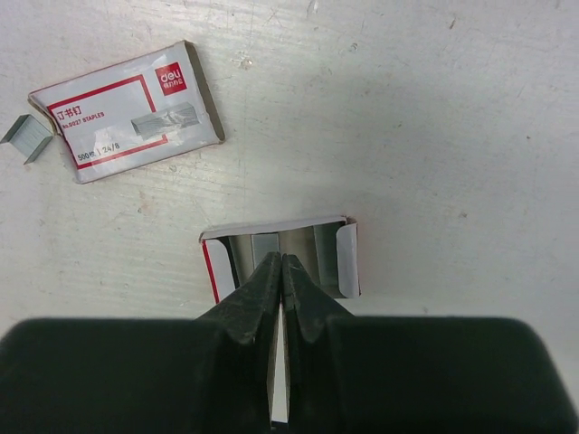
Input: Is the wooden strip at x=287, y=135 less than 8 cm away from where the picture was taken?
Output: not found
Input: What's the camera depth reading for the open red-and-white staple tray at x=302, y=249?
Output: 16.6 cm
